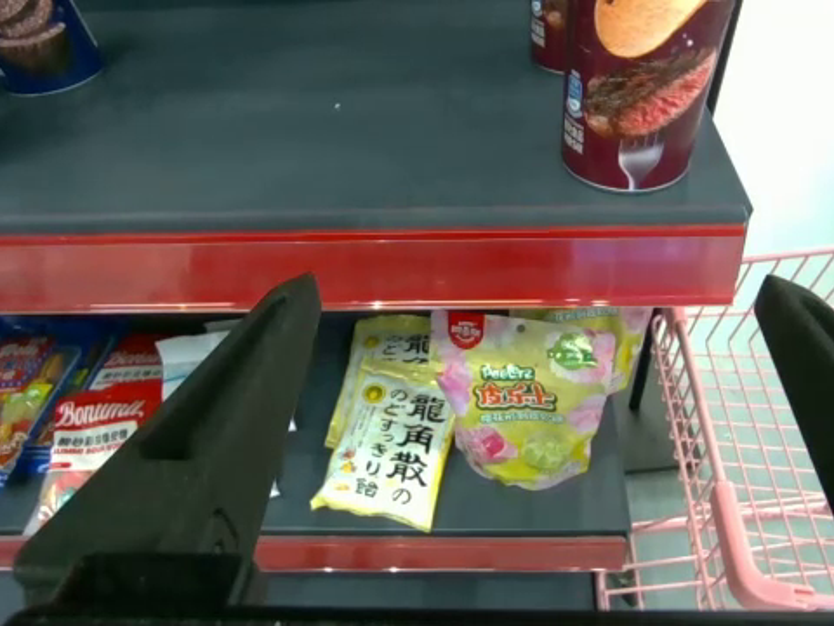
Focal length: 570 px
[INFO] distance from camera to the yellow packet near x=525, y=371: 52.0 cm
[INFO] the blue can near x=32, y=40 camera distance: 35.3 cm
[INFO] estimated width of the yellow packet near x=525, y=371: 15.0 cm
